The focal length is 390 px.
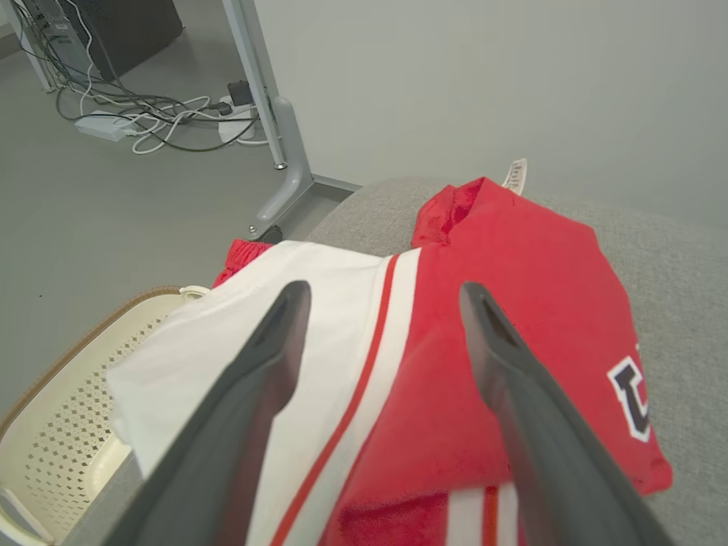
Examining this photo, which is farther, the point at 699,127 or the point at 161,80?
the point at 161,80

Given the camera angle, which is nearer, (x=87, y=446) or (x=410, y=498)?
(x=410, y=498)

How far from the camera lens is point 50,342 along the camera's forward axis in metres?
0.76

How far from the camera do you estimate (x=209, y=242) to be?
2.818 ft

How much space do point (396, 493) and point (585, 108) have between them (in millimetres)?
533

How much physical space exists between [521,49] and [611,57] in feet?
0.34

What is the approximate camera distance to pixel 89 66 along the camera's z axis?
135.2cm

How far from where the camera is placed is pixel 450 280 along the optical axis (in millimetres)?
156

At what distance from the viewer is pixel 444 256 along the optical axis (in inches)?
6.61

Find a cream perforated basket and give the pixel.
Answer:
(48,421)

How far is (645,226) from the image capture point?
0.26 metres

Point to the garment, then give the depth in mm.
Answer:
[524, 294], 145 mm

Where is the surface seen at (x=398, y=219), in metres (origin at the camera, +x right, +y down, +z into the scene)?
(0.029, -0.044, 0.312)

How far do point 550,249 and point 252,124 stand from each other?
1081mm

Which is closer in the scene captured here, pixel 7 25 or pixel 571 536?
pixel 571 536

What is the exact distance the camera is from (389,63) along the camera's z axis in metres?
0.56

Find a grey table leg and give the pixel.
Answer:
[278,135]

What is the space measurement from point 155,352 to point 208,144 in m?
1.09

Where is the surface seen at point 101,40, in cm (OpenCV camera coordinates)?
(-90.4, -80.5, 135.1)

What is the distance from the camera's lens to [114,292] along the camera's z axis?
80.9 centimetres
